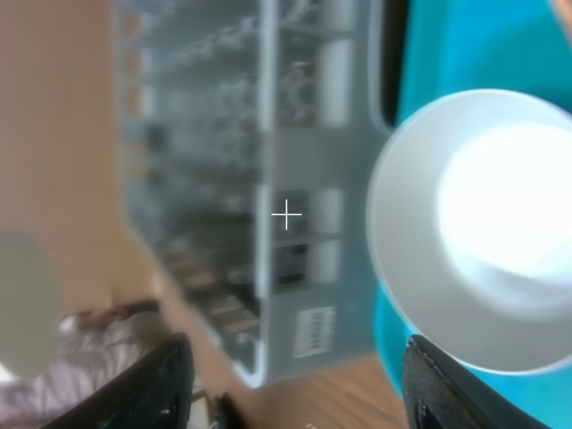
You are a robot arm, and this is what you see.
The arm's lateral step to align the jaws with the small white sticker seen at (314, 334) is 11 mm to the right.
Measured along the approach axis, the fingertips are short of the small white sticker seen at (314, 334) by 119 mm.
